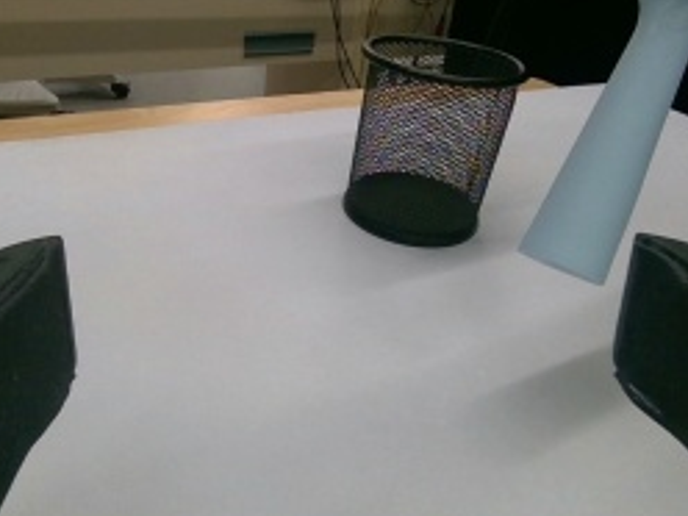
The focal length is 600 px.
Q1. is the cup over 20 centimetres wide
A1. no

Q2. Before I go further, how long is the cup, in cm?
A2. 13 centimetres

Q3. Of the cup and the hairbrush handle located at x=581, y=220, which is a longer way from the camera?
A3. the cup

